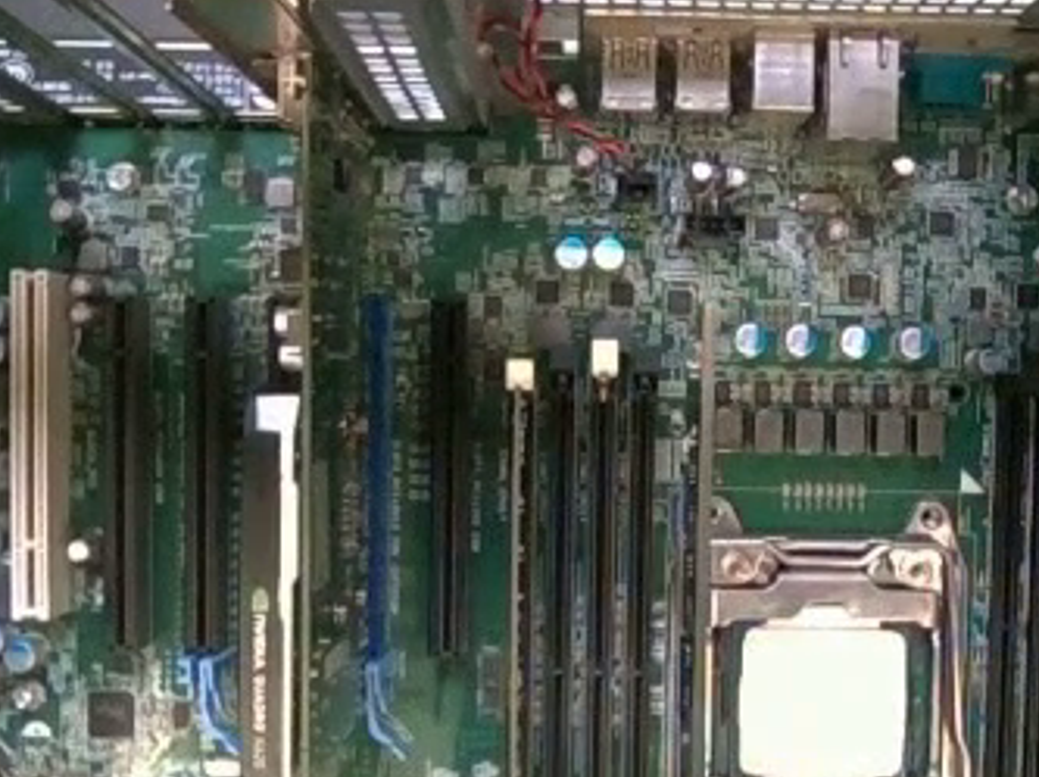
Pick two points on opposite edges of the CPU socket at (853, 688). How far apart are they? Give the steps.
Real size ≈ 6.6 cm
Opposite edges: (709, 688), (962, 688)
Apparent size = 962 - 709 = 253 px
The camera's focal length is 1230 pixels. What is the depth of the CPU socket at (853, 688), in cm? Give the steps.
Depth = focal length × real size / apparent size = 1230 × 6.6 / 253 = 32.1 cm
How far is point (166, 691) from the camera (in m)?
0.316
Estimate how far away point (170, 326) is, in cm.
31.2
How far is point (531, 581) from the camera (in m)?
0.313
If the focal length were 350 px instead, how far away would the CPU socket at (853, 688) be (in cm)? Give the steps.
Depth = focal length × real size / apparent size = 350 × 6.6 / 253 = 9.1 cm
